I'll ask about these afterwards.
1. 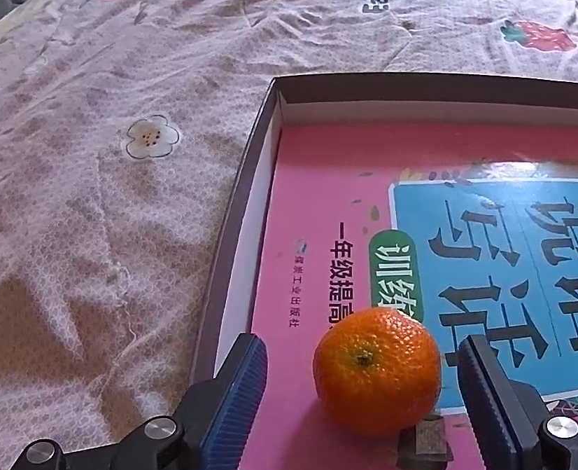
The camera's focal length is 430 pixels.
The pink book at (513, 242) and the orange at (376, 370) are 99 millimetres apart.
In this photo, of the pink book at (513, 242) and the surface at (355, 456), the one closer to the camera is the surface at (355, 456).
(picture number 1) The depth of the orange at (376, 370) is 115 millimetres.
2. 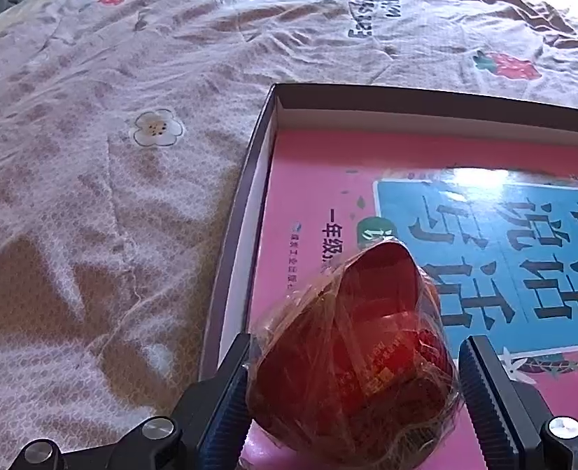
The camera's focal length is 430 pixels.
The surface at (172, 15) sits 394 millimetres from the camera.
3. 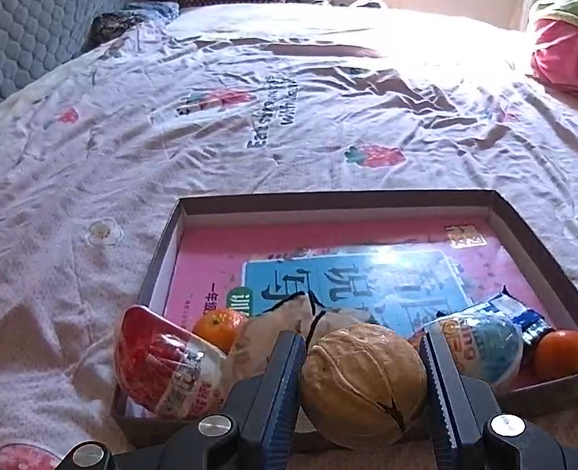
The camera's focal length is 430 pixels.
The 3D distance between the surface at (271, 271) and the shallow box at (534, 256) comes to 218 millimetres.
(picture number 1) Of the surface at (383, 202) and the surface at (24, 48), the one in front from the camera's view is the surface at (383, 202).
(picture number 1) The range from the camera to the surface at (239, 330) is 159 millimetres.
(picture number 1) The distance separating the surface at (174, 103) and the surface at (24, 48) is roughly 271 millimetres.
